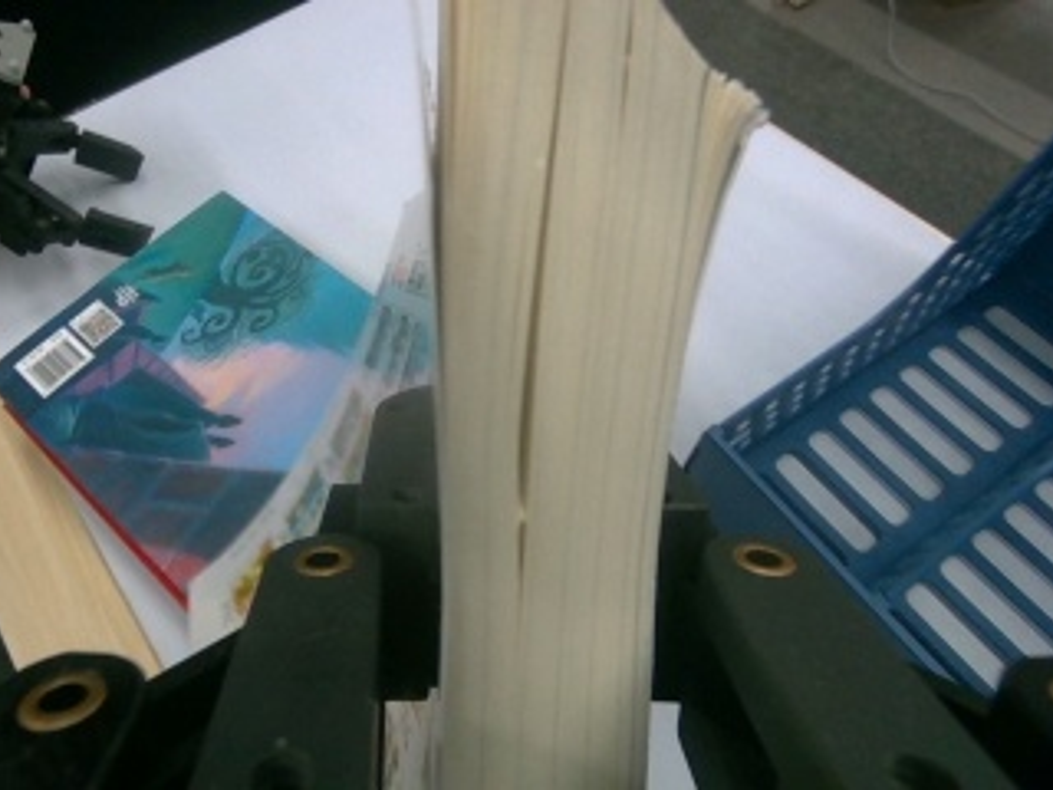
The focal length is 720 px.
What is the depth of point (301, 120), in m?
0.521
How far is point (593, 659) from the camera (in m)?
0.070
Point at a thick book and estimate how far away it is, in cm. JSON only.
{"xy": [176, 386], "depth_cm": 36.1}
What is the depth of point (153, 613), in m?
0.353
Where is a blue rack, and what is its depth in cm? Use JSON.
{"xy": [929, 452], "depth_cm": 36.7}
